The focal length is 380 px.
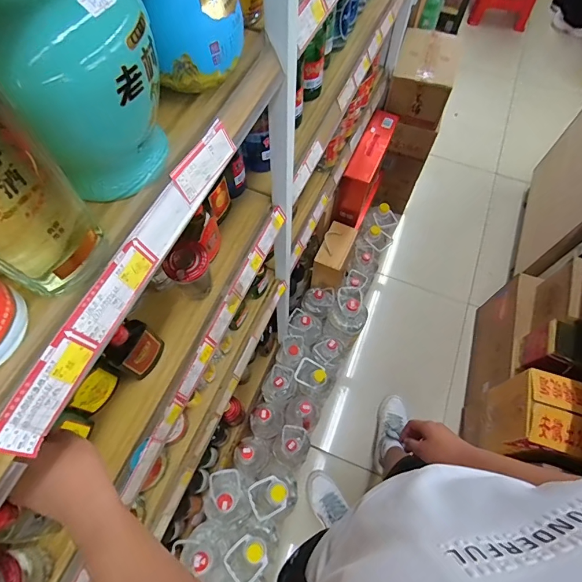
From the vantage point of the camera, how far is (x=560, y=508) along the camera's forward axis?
0.264m

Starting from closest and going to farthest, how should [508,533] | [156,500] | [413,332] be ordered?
[508,533] < [156,500] < [413,332]

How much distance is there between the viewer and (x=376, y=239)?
1.587m

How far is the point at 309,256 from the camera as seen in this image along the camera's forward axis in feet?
4.811

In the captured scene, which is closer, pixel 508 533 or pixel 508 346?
pixel 508 533

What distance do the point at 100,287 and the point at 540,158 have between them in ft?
6.753

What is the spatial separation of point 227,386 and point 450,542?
676 mm

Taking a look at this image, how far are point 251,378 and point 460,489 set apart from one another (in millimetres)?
1112

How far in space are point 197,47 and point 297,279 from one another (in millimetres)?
1102

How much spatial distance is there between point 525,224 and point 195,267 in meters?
1.673

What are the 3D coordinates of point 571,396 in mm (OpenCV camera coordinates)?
(719, 270, 979)

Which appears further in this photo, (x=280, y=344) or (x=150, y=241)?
(x=280, y=344)

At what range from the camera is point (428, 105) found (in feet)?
4.487

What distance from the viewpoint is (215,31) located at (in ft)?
1.118

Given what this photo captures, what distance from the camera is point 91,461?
385 millimetres

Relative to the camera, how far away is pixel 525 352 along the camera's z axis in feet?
3.914

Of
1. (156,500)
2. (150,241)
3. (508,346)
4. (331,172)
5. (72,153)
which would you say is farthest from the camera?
(508,346)

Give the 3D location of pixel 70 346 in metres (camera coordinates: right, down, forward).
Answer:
(-0.173, 0.044, 0.299)

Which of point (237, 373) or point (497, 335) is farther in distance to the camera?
point (497, 335)

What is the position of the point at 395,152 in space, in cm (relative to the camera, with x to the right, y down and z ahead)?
(43.5, -57.7, 159.1)

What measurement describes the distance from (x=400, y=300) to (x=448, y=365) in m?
0.359

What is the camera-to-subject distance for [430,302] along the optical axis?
168.0cm

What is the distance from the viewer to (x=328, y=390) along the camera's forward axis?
4.492 feet
